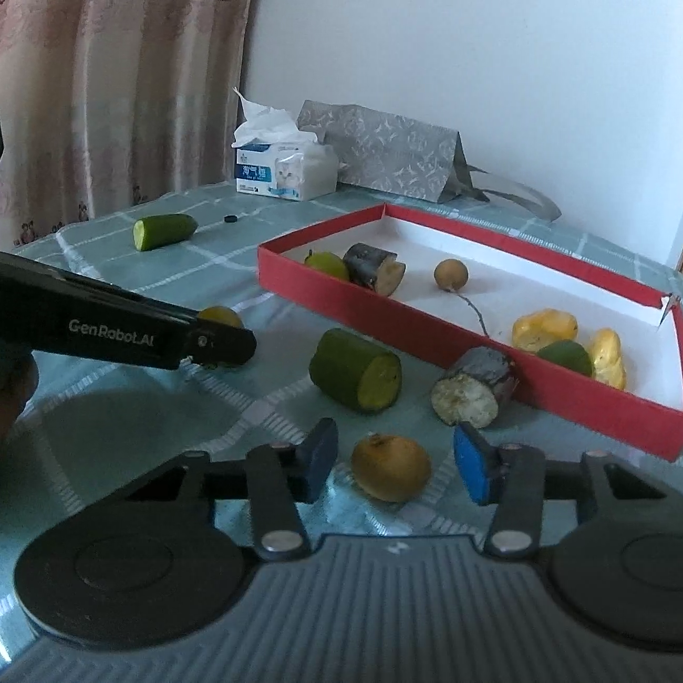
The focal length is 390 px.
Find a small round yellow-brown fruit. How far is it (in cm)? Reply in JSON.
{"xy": [392, 468], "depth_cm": 12.5}
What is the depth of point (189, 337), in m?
0.14
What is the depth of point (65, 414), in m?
0.15
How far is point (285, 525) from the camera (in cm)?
6.1
